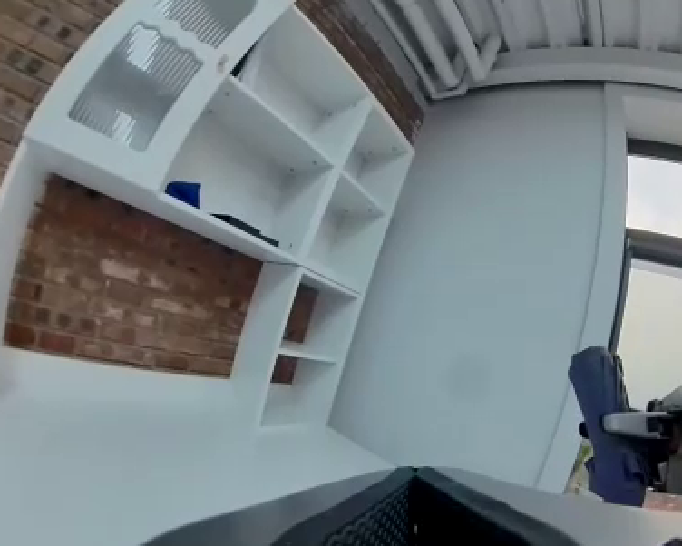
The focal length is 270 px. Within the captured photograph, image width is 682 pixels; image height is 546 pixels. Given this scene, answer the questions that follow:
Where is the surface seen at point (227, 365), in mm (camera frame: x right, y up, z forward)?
(-434, -326, 983)

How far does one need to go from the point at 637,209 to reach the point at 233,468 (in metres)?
1.915

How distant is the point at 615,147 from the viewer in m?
0.823

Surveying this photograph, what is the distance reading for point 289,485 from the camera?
1.636 ft

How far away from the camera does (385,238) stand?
4.846 feet

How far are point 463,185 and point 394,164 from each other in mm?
391

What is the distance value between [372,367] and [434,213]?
0.814 metres

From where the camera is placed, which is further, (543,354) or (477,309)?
(477,309)

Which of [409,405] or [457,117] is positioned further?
[457,117]

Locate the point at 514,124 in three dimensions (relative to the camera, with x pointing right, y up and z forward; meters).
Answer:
(0.848, 0.837, 1.222)

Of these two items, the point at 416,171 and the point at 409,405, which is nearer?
the point at 409,405

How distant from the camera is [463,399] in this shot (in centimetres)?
87.9

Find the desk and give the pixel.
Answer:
(100, 470)

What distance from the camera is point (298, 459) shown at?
0.623 meters

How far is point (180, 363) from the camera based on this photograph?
34.23 inches

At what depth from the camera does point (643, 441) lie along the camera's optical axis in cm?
15.7

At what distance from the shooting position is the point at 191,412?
0.718m

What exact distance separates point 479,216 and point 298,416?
3.705 ft
